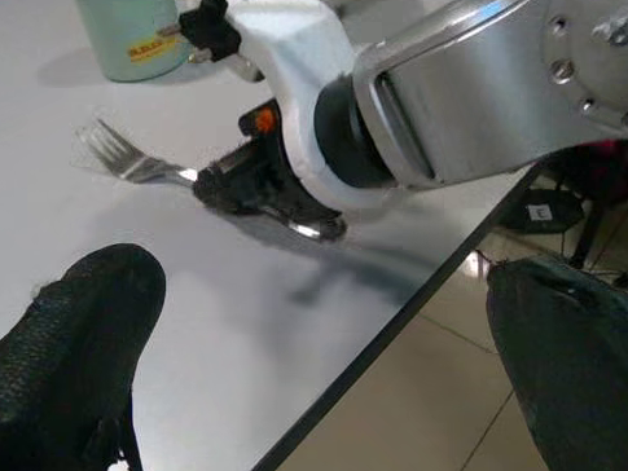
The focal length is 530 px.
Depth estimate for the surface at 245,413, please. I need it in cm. 20.3 centimetres, roughly.
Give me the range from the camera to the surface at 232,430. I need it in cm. 19.9 centimetres.
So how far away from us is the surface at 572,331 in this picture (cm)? Somewhere near 7.6 centimetres.
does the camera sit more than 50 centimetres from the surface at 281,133 No.
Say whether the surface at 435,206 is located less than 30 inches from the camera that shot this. Yes.
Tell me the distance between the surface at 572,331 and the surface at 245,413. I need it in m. Just about 0.152 metres.
